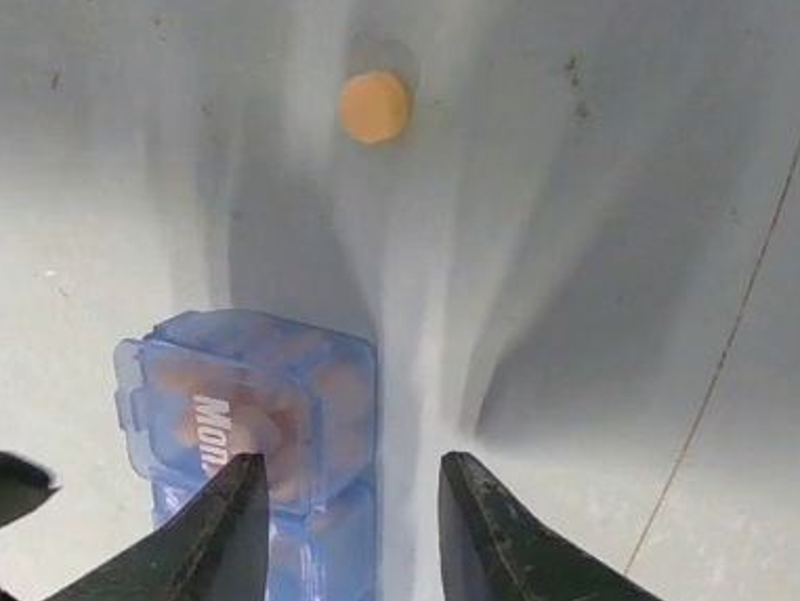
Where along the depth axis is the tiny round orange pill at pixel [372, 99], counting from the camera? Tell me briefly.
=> I'd estimate 13.6cm.
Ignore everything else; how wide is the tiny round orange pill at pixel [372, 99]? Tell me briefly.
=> The tiny round orange pill at pixel [372, 99]: about 1.1cm.
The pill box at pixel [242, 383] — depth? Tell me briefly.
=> About 14.9cm from the camera.
